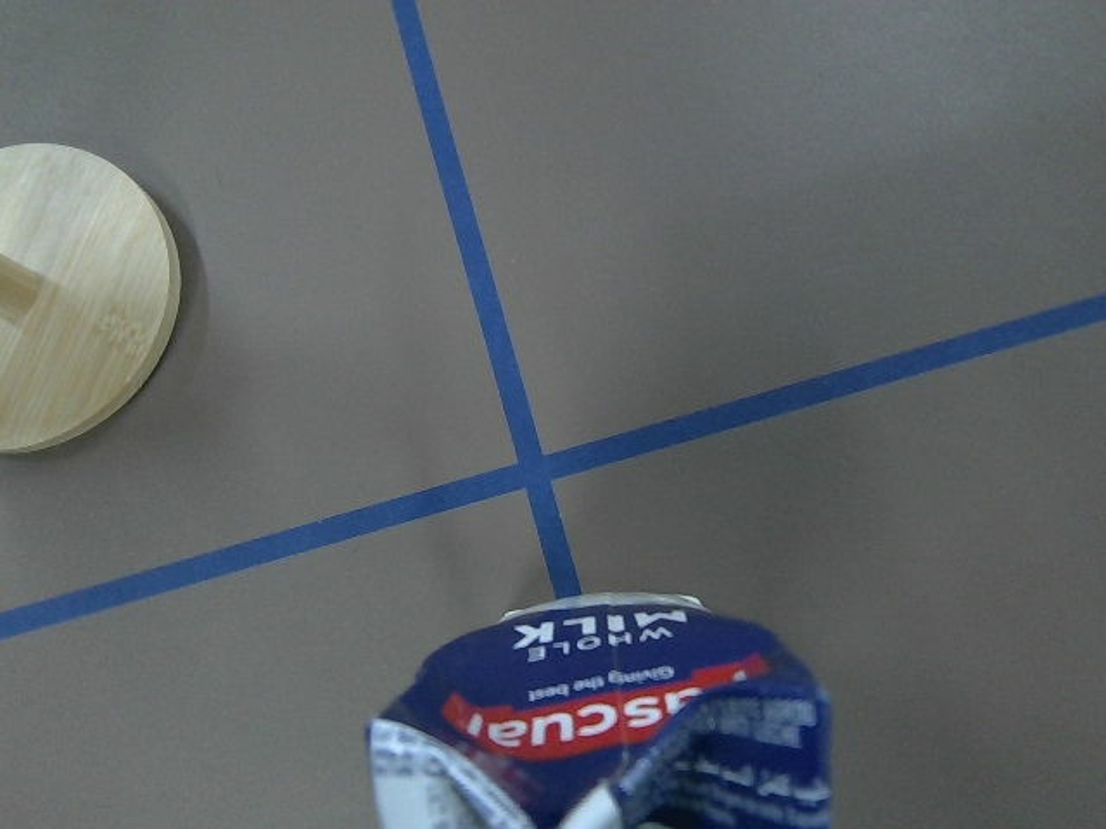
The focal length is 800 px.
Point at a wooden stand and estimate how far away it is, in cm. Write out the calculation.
Location: (90, 268)
Endpoints: (89, 154), (89, 427)
Apparent span = 427 - 154 = 273 px
Physical span ≈ 11.2 cm
Distance from the camera = focal length * physical span / apparent span = 800 * 11.2 / 273 = 32.8 cm
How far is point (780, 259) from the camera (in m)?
0.316
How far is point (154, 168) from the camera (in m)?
0.336
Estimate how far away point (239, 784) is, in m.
0.293
